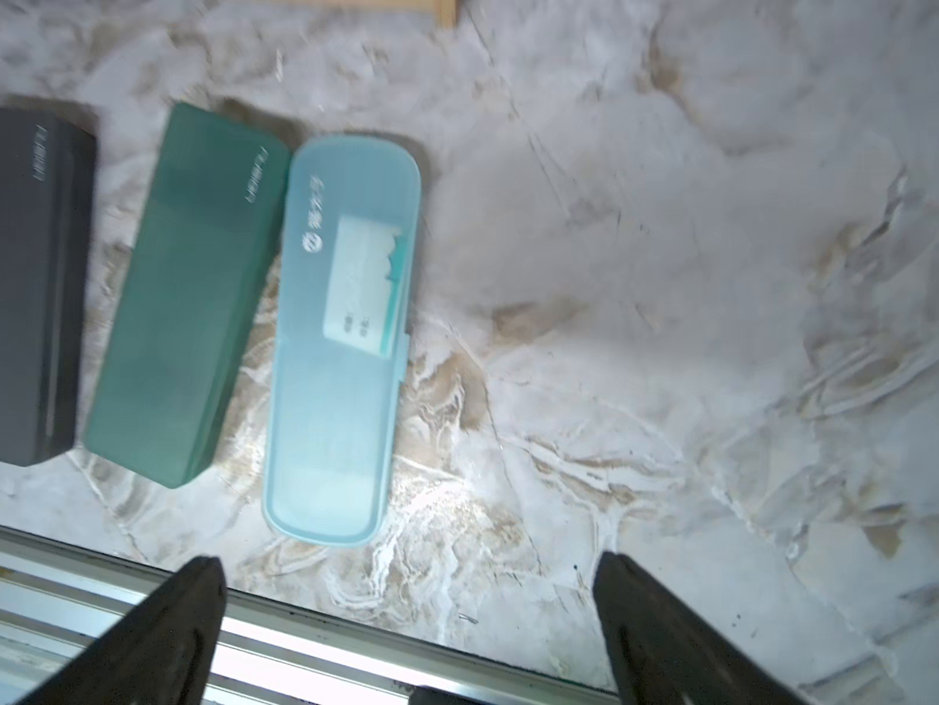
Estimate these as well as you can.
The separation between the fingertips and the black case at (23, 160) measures 298 millimetres.
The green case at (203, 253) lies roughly 197 millimetres from the fingertips.
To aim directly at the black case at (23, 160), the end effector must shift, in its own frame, up.
